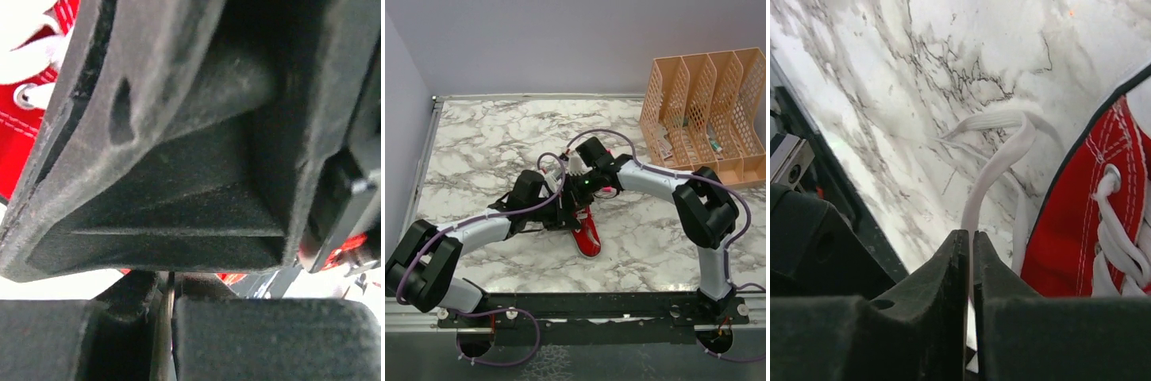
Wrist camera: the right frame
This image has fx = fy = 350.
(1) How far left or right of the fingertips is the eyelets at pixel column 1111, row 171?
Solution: 1.9 inches to the right
